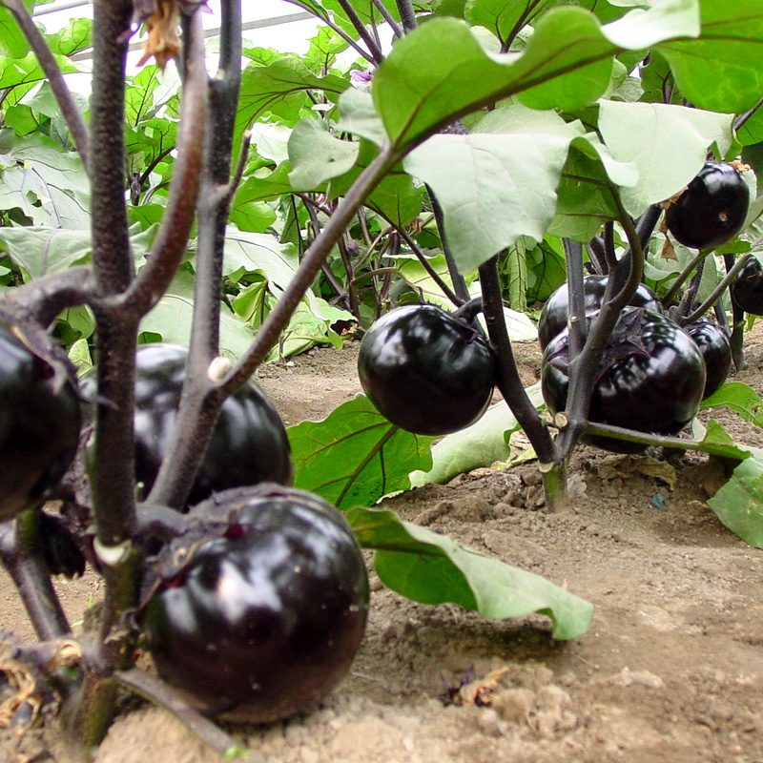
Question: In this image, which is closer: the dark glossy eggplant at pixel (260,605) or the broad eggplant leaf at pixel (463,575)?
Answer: The dark glossy eggplant.

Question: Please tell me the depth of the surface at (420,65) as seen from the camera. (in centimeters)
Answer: Approximately 63.9 centimeters.

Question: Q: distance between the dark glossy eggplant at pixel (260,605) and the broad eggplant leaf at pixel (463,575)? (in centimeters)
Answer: Approximately 14.6 centimeters.

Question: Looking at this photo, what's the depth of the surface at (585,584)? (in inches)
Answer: Approximately 36.4 inches.

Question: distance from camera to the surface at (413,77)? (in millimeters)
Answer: Approximately 643 millimeters.

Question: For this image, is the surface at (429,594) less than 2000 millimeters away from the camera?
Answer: Yes.

